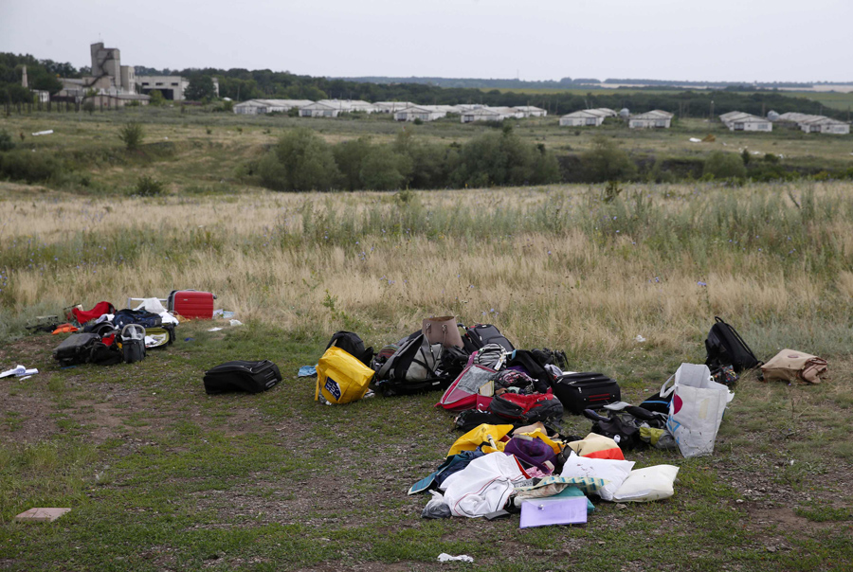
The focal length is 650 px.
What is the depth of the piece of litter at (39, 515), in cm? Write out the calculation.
Edge pixels: (15, 519), (70, 509)
True size: about 35.1 cm
Size in pixels = sqrt((70 - 15)^2 + (519 - 509)^2) = 56 px
Distance = focal length * true size / size in pixels = 650 * 35.1 / 56 = 407.4 cm
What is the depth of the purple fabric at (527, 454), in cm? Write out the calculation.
Edge pixels: (508, 441), (549, 472)
True size: about 35.5 cm
Size in pixels = sqrt((549 - 508)^2 + (472 - 441)^2) = 51 px
Distance = focal length * true size / size in pixels = 650 * 35.5 / 51 = 452.5 cm
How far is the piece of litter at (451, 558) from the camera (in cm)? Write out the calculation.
Edge pixels: (437, 557), (472, 558)
True size: about 18.6 cm
Size in pixels = sqrt((472 - 437)^2 + (558 - 557)^2) = 35 px
Distance = focal length * true size / size in pixels = 650 * 18.6 / 35 = 345.4 cm
